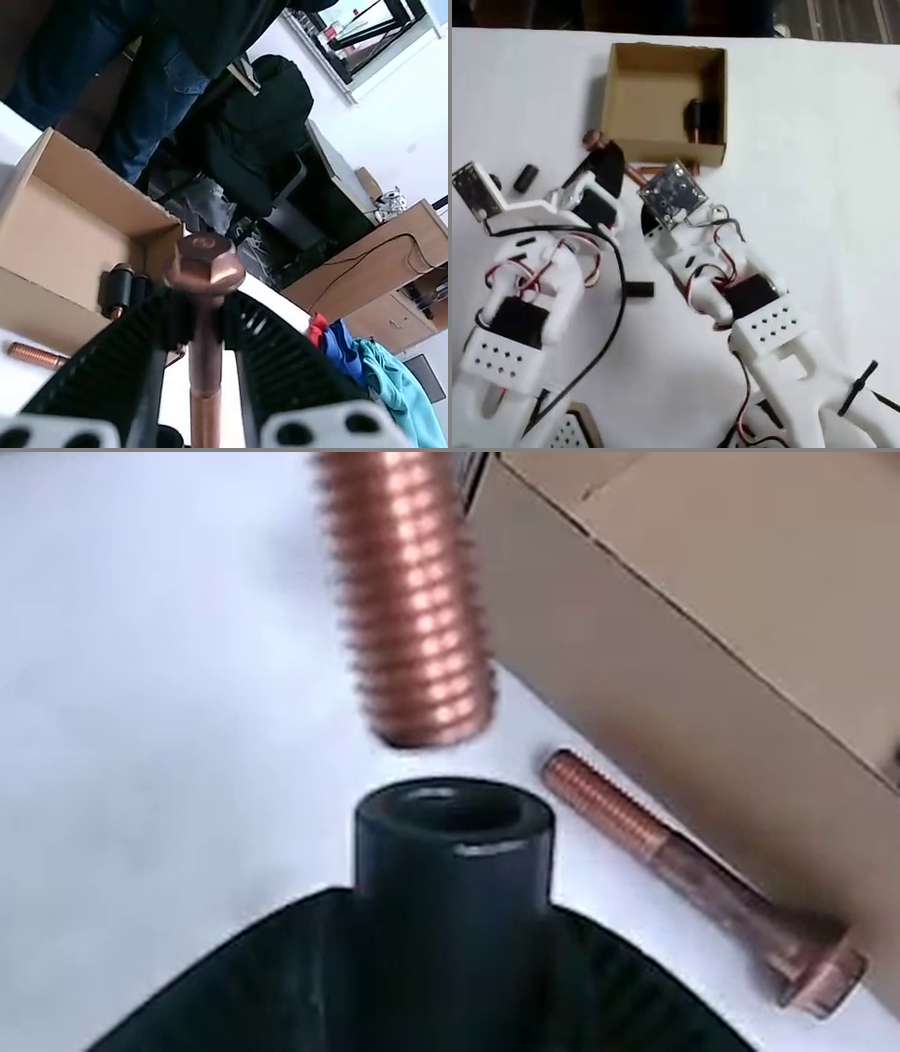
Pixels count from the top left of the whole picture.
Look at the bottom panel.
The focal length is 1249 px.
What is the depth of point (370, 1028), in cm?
12.2
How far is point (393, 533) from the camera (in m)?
0.09
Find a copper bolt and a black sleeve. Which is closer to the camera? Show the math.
Copper bolt: pixel (376, 503), depth ≈ 9.3 cm
Black sleeve: pixel (445, 906), depth ≈ 11.5 cm
Compare the depths: 9.3 < 11.5
Closer to the camera: copper bolt
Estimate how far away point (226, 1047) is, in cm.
10.6
